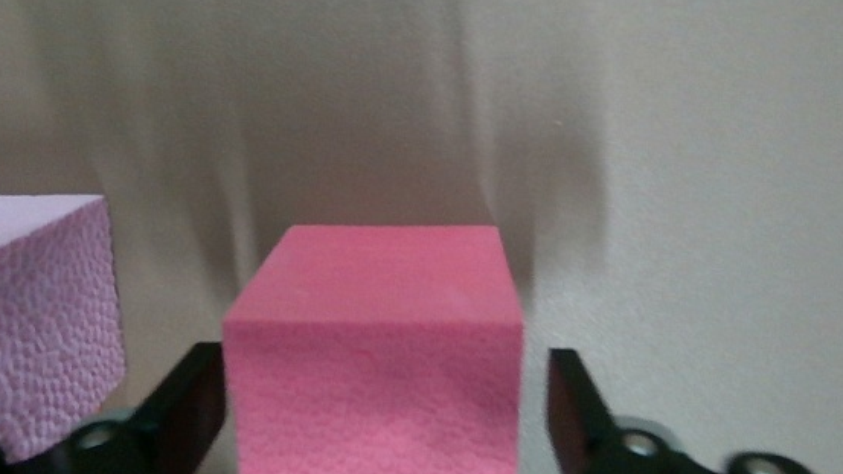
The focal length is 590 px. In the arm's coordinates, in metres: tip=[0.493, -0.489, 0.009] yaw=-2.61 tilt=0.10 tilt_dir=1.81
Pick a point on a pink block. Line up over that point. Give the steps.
Pink block: pixel (375, 372)
Where the gripper would land: (386, 382)
Error right in the picture ≈ 0.003 m
Error up in the picture ≈ 0.028 m
Picture right, in the arm's axes = (cos(yaw), sin(yaw)) = (cos(-2.61), sin(-2.61)) = (-0.862, -0.507)
Picture up, in the arm's axes = (-sin(yaw), cos(yaw)) = (0.507, -0.862)
Move = error right × picture right + error up × picture up = 0.003 × (-0.862, -0.507) + 0.028 × (0.507, -0.862) = (0.012, -0.026) m
Target = tip + move = (0.493, -0.489) + (0.012, -0.026) = (0.505, -0.515) m
Length of the move = √(0.012² + (-0.026)²) = 0.029 m
Lined up to begin with (within 0.02 m)? 0.029 ≥ 0.02, so no
